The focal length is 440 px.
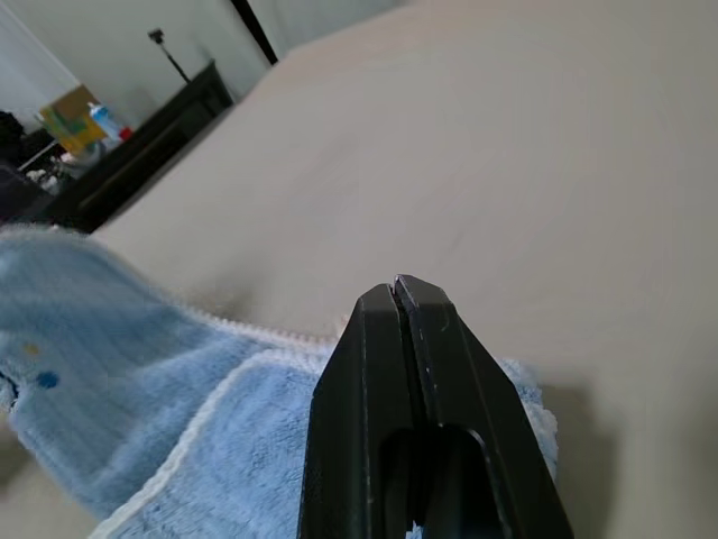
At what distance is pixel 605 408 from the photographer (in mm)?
133

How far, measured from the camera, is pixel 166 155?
0.838 meters

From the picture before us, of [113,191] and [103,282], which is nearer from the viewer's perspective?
[103,282]

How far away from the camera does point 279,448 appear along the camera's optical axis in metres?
0.151

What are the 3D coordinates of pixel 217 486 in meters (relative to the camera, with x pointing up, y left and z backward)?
(-0.078, 0.049, -0.157)

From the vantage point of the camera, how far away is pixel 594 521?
0.117 metres

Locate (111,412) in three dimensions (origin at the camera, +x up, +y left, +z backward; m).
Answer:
(-0.068, 0.116, -0.210)

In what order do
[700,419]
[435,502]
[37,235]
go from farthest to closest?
[37,235] > [700,419] > [435,502]

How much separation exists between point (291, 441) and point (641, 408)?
0.110 metres

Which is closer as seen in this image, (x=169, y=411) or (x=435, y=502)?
(x=435, y=502)

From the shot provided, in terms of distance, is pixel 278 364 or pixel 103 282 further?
pixel 103 282

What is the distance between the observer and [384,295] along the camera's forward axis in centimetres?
8.6

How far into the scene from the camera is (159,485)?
17.4 cm

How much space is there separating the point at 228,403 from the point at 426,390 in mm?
132

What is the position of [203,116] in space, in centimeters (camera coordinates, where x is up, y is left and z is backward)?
(29.8, 29.2, -85.7)

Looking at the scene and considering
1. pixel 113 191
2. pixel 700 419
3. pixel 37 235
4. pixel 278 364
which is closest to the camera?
pixel 700 419

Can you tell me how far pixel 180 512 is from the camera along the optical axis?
16.1cm

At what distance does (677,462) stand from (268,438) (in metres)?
0.123

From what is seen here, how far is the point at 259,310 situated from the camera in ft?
0.898

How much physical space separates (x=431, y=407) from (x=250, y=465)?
0.114 m

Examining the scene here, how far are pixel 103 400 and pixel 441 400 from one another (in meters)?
0.207

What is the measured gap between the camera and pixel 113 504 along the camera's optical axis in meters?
0.185

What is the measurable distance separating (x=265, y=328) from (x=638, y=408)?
0.187 metres
